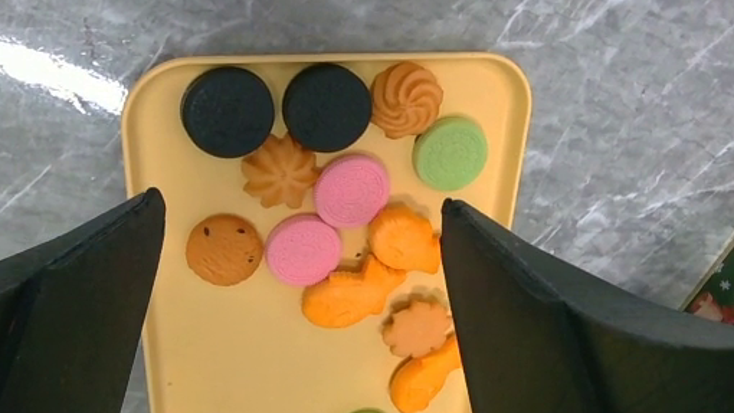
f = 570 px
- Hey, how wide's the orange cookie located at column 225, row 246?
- Around 4.1 cm across.
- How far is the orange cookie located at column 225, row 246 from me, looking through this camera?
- Looks like 31.0 cm.
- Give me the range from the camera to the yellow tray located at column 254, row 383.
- Depth: 35.7 cm.
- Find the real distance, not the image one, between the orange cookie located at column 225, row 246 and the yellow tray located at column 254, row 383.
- About 10.7 cm.
